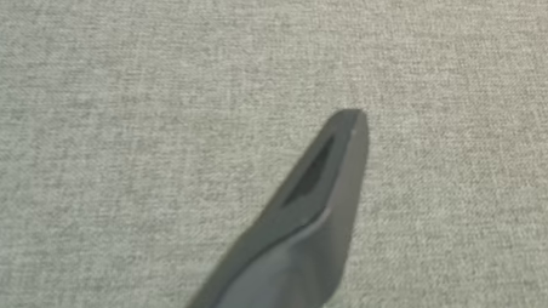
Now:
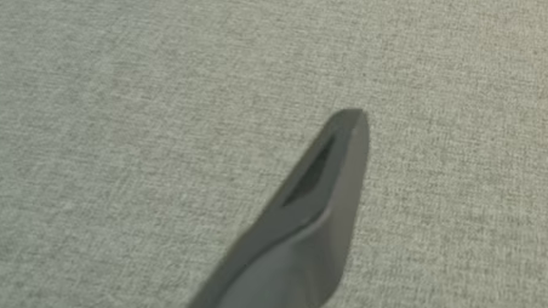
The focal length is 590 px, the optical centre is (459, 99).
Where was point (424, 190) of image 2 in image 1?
[22, 84]
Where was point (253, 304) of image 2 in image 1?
on the gripper
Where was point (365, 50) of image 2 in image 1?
out of view
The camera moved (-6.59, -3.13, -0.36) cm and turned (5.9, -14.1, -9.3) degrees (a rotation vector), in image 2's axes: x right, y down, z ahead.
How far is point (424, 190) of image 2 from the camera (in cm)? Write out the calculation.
Same point in image 1: (22, 84)
Lens distortion: too large to triangulate
Depth by eye ≈ 18.6 cm
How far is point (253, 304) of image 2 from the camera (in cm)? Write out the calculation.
Same point in image 1: it moves with the camera, so can't triangulate
Depth by eye ≈ 7.0 cm
